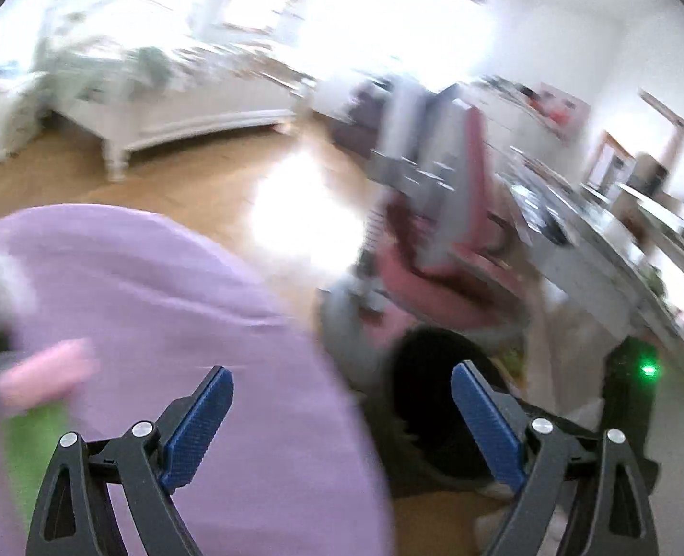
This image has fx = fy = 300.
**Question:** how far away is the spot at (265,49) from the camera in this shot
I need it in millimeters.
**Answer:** About 1562 mm

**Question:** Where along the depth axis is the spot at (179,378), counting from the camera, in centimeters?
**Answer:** About 17.5 cm

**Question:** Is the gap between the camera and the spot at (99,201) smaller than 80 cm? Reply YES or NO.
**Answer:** NO

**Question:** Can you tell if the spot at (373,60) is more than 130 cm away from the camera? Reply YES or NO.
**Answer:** YES

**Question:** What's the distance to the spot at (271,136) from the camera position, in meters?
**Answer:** About 2.305 m

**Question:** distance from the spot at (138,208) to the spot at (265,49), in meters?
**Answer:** About 1.420 m

